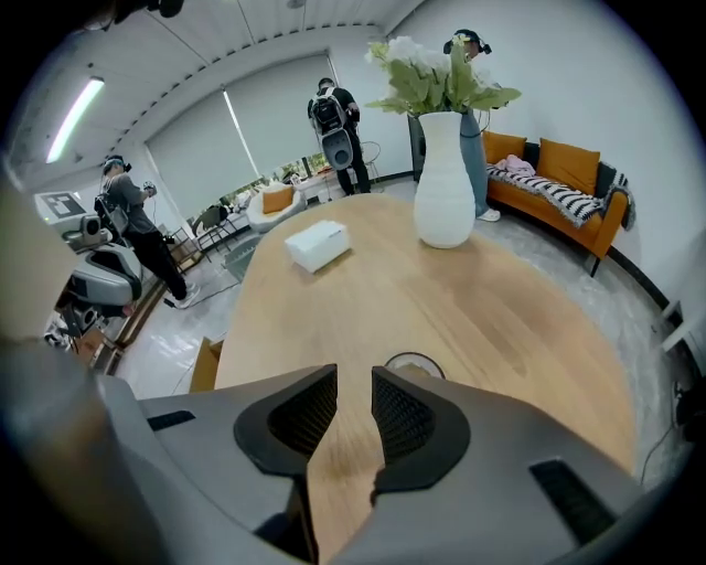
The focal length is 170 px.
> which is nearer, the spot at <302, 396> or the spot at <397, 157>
the spot at <302, 396>
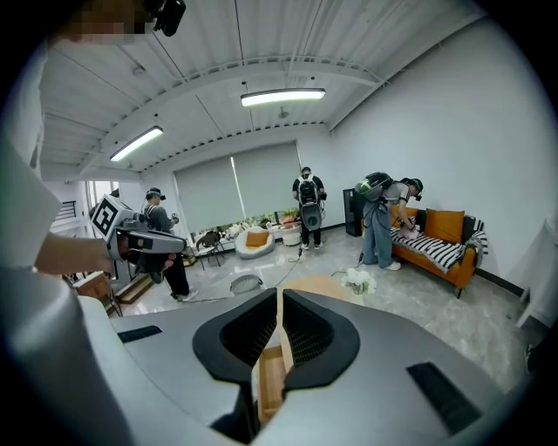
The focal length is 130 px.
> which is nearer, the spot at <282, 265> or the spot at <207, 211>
the spot at <282, 265>
